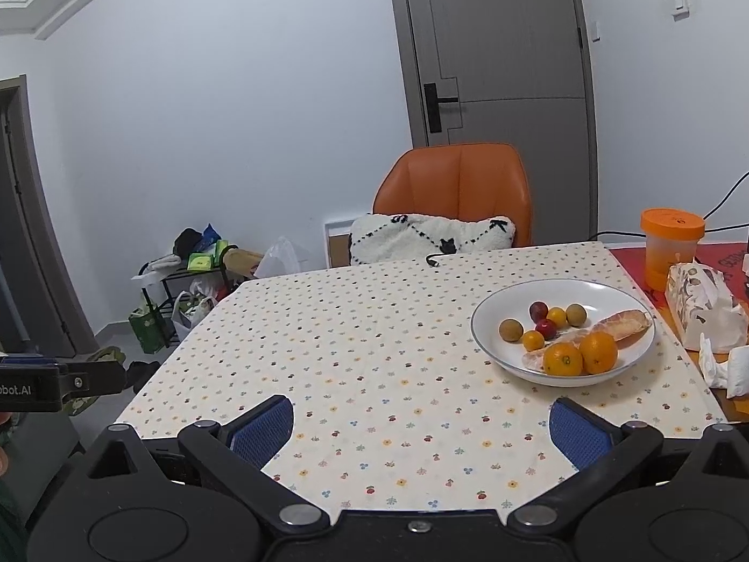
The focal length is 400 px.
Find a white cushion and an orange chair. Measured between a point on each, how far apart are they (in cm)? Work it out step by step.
White cushion: at (430, 238), depth: about 101.2 cm
Orange chair: at (457, 190), depth: about 108.8 cm
Difference across the image: about 16.9 cm
Depth difference = 108.8 - 101.2 = 7.6 cm
Distance = sqrt(difference across the image^2 + depth difference^2) = sqrt(16.9^2 + 7.6^2) = 18.5 cm
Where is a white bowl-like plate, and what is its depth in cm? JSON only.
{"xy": [613, 292], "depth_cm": 43.6}
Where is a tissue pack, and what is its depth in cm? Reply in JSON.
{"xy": [704, 308], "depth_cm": 34.9}
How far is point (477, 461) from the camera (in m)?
0.299
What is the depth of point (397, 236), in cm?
102.6
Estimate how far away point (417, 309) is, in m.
0.541
